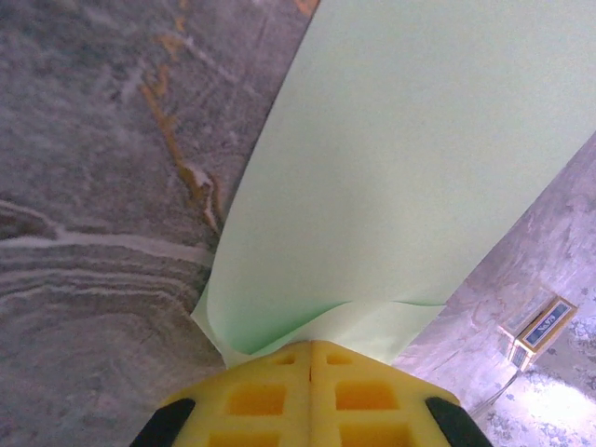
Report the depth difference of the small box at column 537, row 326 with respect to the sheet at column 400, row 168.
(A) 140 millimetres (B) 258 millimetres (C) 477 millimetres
(B) 258 millimetres
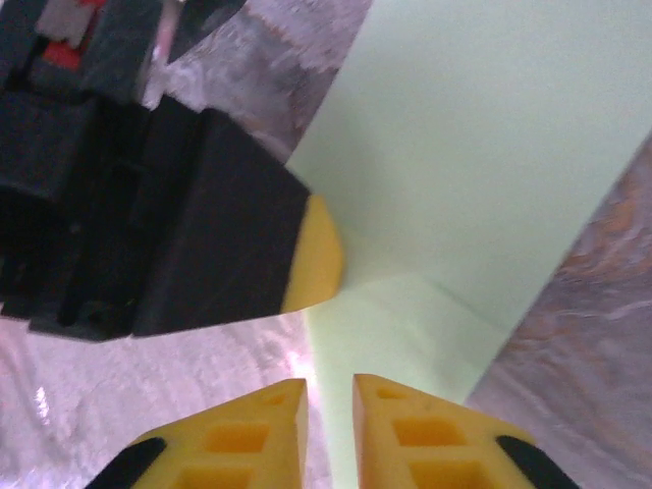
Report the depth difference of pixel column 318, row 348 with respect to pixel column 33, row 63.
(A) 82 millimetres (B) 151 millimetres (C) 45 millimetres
(A) 82 millimetres
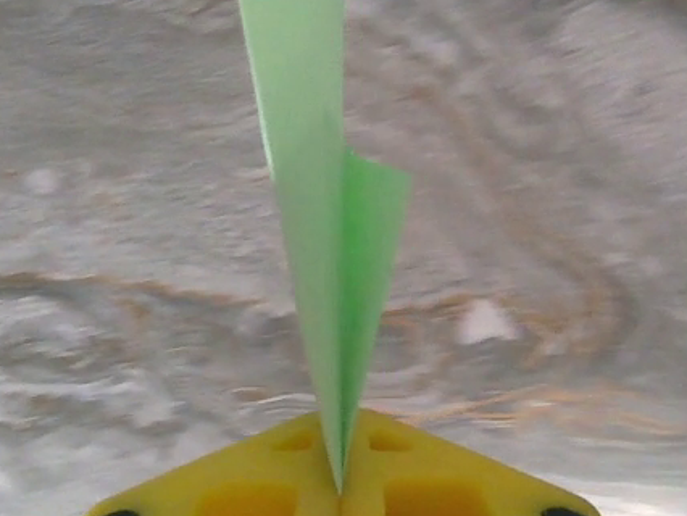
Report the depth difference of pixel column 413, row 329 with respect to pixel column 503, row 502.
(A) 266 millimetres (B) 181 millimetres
(B) 181 millimetres
